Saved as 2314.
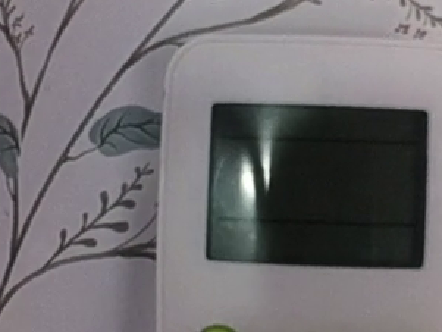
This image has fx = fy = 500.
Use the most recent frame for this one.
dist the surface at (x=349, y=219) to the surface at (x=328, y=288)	1.2 centimetres
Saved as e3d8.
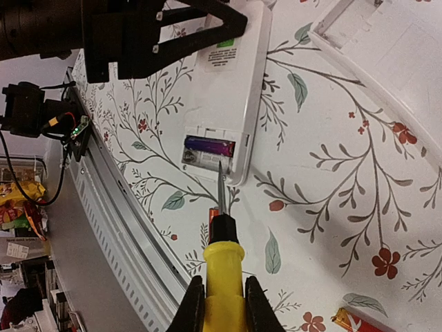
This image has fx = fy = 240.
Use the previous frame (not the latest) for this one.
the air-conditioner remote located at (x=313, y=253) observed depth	8.0 centimetres
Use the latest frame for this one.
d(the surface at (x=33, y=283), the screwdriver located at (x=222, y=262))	297.3 centimetres
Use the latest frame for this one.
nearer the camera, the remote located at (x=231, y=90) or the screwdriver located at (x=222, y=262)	the screwdriver
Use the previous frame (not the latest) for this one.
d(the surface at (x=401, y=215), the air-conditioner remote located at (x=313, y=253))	1.6 centimetres
